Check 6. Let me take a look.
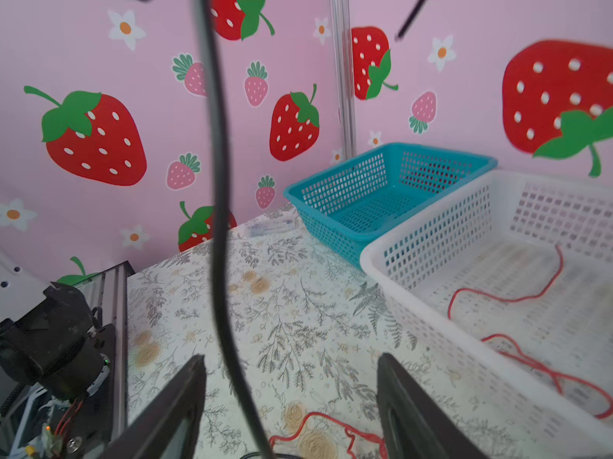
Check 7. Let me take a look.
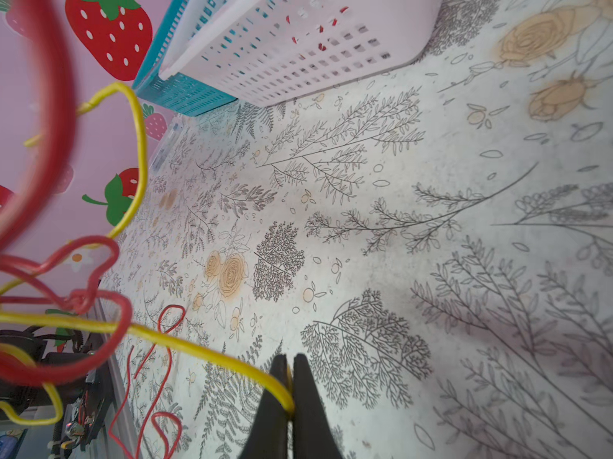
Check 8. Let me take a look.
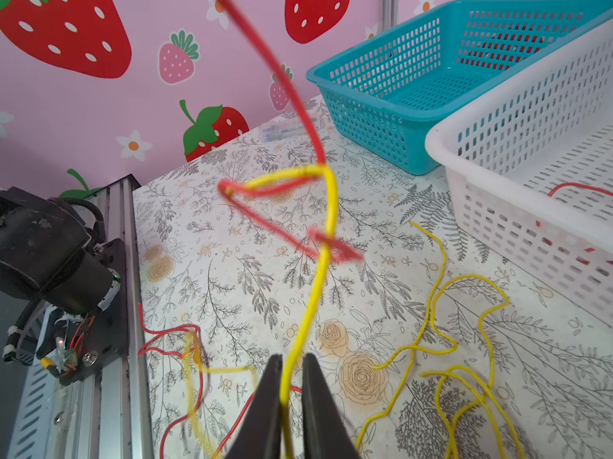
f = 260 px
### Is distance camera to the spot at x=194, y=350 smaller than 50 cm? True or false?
True

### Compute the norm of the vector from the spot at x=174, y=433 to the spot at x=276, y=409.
About 22 cm

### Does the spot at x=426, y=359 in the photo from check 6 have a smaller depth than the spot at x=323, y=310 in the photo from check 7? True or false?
False

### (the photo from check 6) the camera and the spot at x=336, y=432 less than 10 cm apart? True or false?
False

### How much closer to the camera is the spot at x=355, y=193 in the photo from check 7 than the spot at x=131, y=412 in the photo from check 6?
15 cm

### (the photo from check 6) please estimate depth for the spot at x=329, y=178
About 60 cm

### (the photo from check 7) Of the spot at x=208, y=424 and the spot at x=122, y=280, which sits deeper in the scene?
The spot at x=122, y=280

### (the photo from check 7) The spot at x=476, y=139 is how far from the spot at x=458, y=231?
About 5 cm

